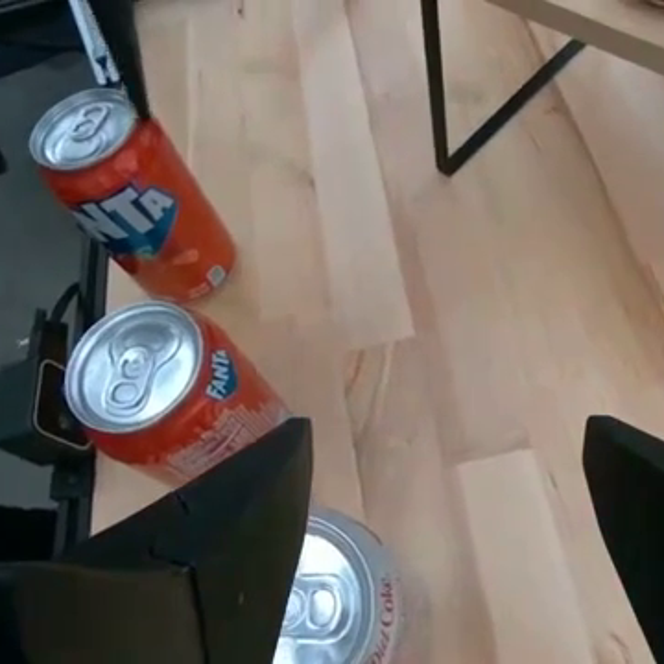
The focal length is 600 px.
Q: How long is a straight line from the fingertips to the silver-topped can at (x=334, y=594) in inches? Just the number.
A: 3.7
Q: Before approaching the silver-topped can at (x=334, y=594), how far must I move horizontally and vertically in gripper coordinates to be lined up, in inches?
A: 1.2 to the left, 3.1 down
